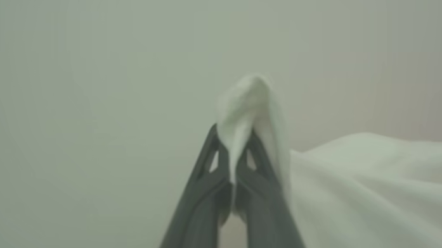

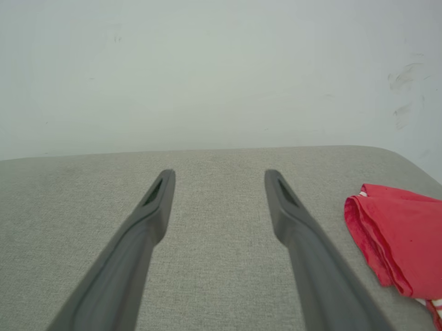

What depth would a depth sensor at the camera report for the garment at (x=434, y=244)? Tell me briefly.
Close to 23.3 centimetres.

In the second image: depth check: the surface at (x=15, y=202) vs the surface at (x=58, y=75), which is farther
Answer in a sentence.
The surface at (x=58, y=75) is the more distant one.

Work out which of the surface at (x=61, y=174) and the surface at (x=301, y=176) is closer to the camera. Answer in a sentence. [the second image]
The closer one is the surface at (x=301, y=176).

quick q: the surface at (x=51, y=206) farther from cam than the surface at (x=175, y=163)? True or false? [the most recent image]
false

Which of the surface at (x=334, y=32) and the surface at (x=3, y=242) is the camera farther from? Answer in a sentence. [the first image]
The surface at (x=3, y=242) is the more distant one.

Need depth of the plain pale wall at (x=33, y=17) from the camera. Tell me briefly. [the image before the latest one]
Looks like 22.9 centimetres.

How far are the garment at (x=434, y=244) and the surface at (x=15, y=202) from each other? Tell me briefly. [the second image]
Around 60.7 centimetres, point to point.

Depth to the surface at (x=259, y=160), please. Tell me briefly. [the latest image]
Roughly 45.8 centimetres.

